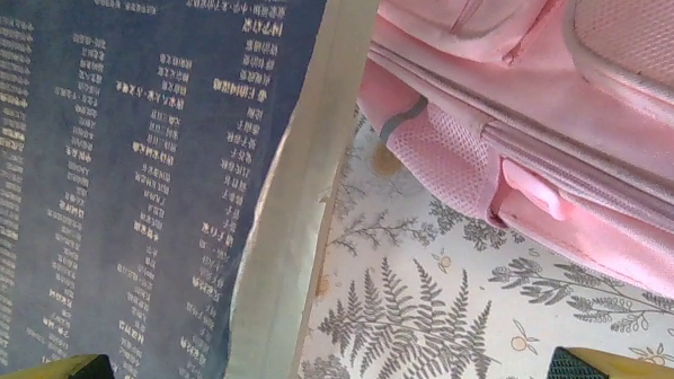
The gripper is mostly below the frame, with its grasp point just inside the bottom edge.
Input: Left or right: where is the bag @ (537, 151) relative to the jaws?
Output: right
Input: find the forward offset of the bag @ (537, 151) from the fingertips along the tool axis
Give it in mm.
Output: 114
